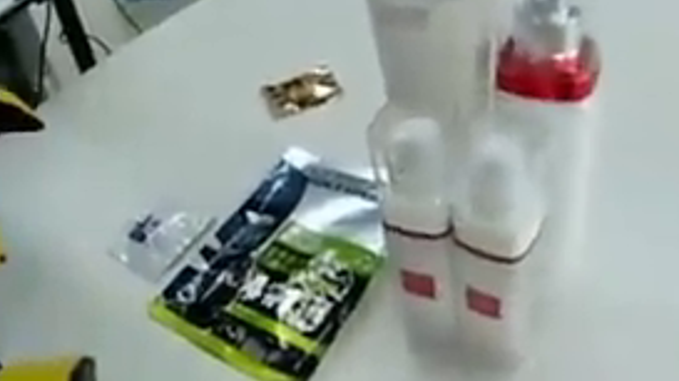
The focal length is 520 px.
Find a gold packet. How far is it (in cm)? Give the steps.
Pixel: (304, 93)
Opposite edges: (266, 104), (336, 80)
Span in the image = sqrt((336 - 266)^2 + (104 - 80)^2) = 74 px
Physical span: about 6.6 cm
Distance = focal length * physical span / span in the image = 520 * 6.6 / 74 = 46.4 cm
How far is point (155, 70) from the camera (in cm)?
55.4
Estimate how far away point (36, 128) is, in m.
0.302
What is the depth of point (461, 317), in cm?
20.2
